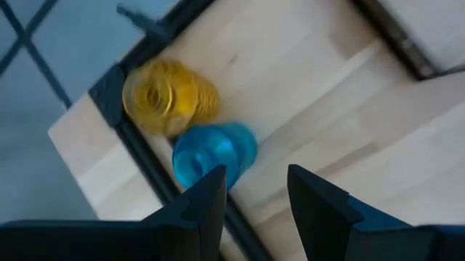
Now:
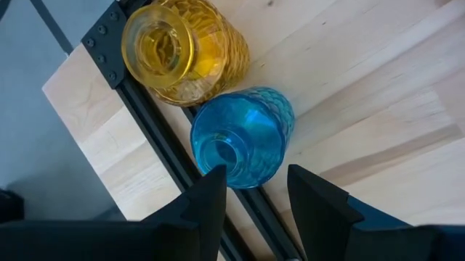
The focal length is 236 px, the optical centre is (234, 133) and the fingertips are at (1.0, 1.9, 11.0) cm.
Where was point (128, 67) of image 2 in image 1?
[127, 109]
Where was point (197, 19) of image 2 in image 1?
[174, 76]
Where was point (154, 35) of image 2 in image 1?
[145, 87]
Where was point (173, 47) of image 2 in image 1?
[158, 95]
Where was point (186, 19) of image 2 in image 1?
[167, 76]
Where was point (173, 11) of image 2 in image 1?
[157, 72]
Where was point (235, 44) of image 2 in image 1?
[204, 90]
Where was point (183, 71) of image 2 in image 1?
[165, 110]
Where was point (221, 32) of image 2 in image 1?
[191, 84]
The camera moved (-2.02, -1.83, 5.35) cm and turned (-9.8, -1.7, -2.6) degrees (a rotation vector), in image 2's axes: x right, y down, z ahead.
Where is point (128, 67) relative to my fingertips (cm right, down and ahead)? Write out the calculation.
In image 1: (127, 109)
Lens distortion: small
With the camera's turn undone = (127, 109) rotated by (9.8, 1.7, 2.6) degrees = (134, 63)
Disparity in x = 134 − 128 = 6 px, too small to triangulate
Depth by eye ≈ 13.7 cm
Right of the camera = (x − centre x) × depth / focal length = (128 − 234) × 13.7 / 236 = -6.2 cm
Down from the camera = (y − centre y) × depth / focal length = (67 − 133) × 13.7 / 236 = -3.8 cm
From the fingertips = (right, down, depth) − fingertips = (-6.2, -3.8, 13.7) − (1.0, 1.9, 11.0) = (-7.2, -5.7, 2.7) cm
Between the fingers? no
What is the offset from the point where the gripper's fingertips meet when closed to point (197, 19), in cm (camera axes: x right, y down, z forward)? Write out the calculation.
In image 1: (174, 76)
Lens distortion: small
With the camera's turn undone = (174, 76) rotated by (9.8, 1.7, 2.6) degrees = (182, 29)
Disparity in x = 182 − 197 = -15 px
Pixels from centre = 182 − 234 = -52 px
Depth = (focal length × move right − pixels from centre × move ahead) / disparity = (236 × (-2.02) − (-52) × 5.35) / (-15) = (-476.72 − (-278.2)) / (-15) = -198.52 / (-15) = 13.2 cm
Right of the camera = (x − centre x) × depth / focal length = (197 − 234) × 13.2 / 236 = -2.1 cm
Down from the camera = (y − centre y) × depth / focal length = (19 − 133) × 13.2 / 236 = -6.4 cm
From the fingertips = (right, down, depth) − fingertips = (-2.1, -6.4, 13.2) − (1.0, 1.9, 11.0) = (-3.1, -8.3, 2.2) cm
Between the fingers? no
